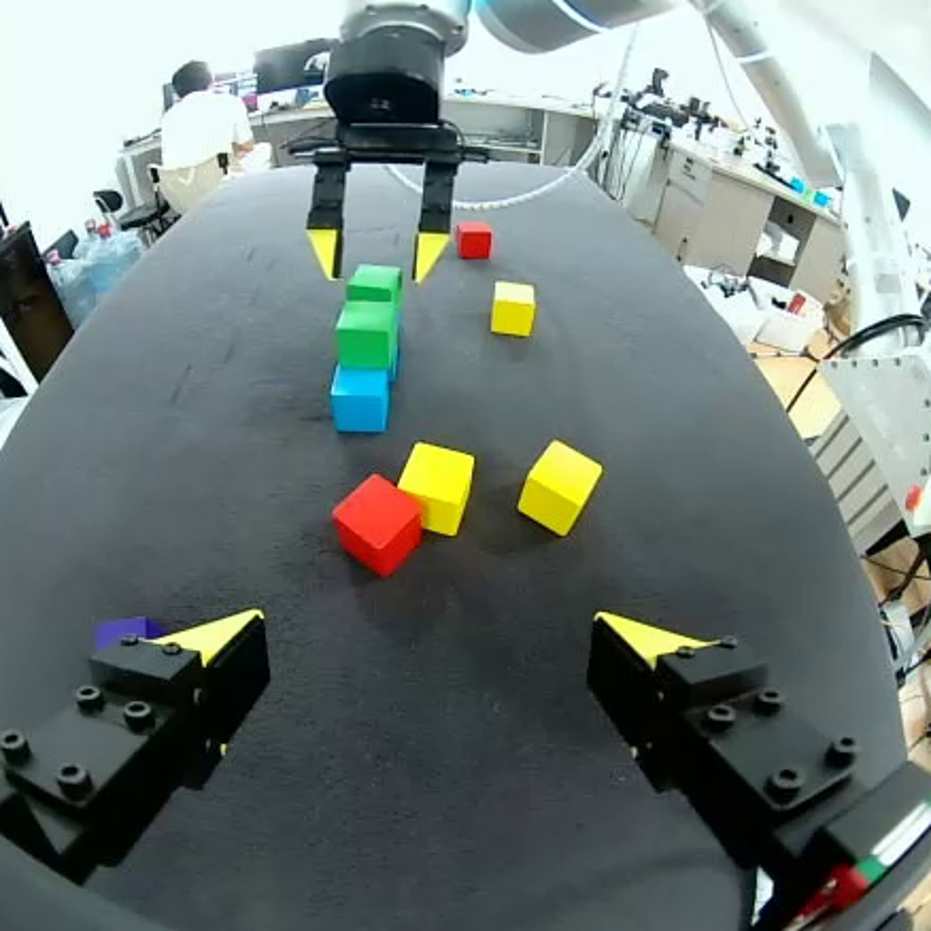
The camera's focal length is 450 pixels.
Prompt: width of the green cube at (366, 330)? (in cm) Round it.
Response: around 3 cm

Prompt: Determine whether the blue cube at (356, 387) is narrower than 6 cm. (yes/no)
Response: yes

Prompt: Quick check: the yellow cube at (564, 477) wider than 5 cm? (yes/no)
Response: no

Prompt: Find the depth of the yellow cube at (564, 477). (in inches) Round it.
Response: around 8 in

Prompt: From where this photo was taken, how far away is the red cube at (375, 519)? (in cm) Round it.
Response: around 20 cm

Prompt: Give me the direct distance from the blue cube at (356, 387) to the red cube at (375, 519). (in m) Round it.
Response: around 0.09 m

